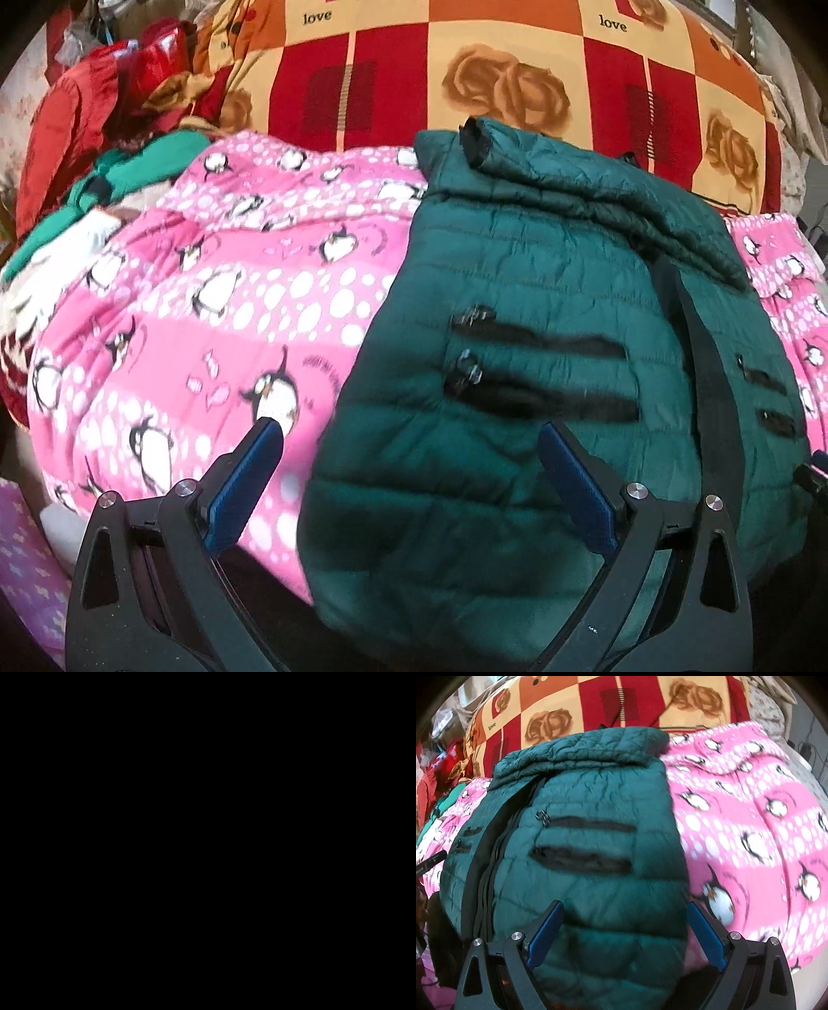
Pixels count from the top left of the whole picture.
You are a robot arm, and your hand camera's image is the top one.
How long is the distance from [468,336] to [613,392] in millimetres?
90

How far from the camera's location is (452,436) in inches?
5.55

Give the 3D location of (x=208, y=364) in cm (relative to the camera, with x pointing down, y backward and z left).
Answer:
(1.9, -19.6, 14.5)

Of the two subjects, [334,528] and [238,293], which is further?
[238,293]

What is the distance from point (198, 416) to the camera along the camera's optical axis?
0.176 meters

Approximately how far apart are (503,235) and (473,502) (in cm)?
19.1

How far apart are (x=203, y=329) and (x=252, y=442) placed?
0.558 feet

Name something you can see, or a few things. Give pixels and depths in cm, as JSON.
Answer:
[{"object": "green quilted jacket", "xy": [543, 320], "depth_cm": 18.1}, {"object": "pink penguin blanket", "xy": [218, 290], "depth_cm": 23.3}, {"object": "pocket zips", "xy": [552, 403], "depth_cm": 14.9}, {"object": "sleeve", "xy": [586, 171], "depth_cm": 23.7}, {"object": "patterned quilt", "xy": [465, 67], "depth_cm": 35.5}]

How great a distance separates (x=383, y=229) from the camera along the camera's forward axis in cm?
26.6

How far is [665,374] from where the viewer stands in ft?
0.497

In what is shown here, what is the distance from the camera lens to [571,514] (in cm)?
7.7

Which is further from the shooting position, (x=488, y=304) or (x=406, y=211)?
(x=406, y=211)

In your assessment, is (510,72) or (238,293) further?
(510,72)

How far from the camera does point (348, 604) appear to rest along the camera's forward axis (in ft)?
0.348

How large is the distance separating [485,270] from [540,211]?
0.359 feet

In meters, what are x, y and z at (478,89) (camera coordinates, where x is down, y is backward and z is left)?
(-0.380, -0.368, -0.103)

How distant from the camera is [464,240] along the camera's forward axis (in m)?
0.225

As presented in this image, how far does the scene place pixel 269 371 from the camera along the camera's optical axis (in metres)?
0.191
